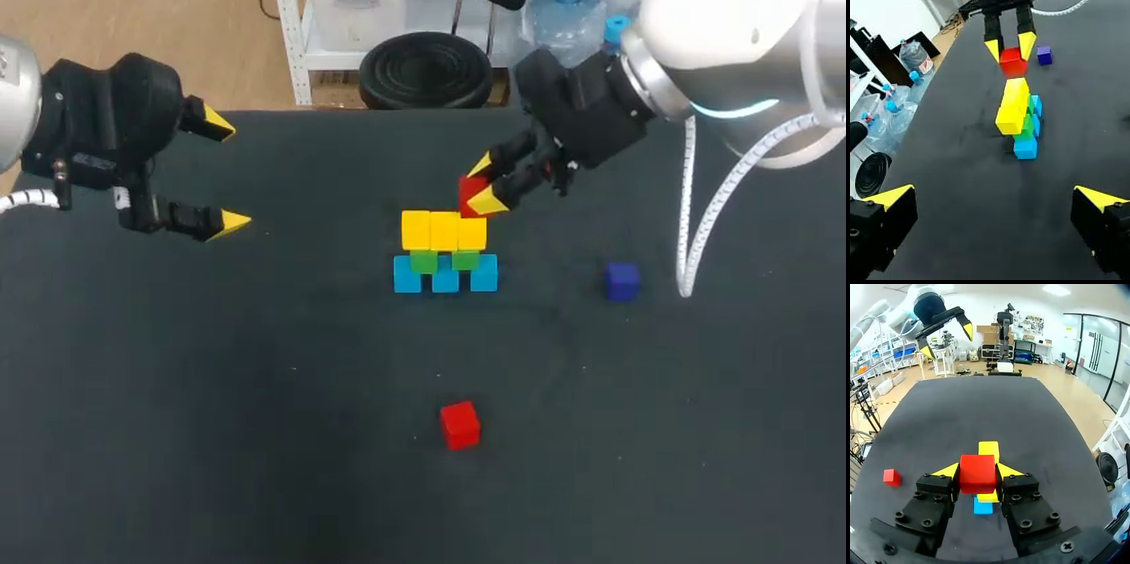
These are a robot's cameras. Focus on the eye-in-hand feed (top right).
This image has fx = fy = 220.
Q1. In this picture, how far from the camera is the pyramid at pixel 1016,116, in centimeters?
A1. 30.3 centimeters.

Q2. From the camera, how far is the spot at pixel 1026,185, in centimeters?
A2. 33.3 centimeters.

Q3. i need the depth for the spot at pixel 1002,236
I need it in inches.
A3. 11.9 inches.

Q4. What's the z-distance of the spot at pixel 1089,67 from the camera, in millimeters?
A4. 406 millimeters.

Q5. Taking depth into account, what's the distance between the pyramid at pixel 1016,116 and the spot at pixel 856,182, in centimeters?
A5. 122.8 centimeters.

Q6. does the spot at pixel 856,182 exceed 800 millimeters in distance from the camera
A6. Yes.

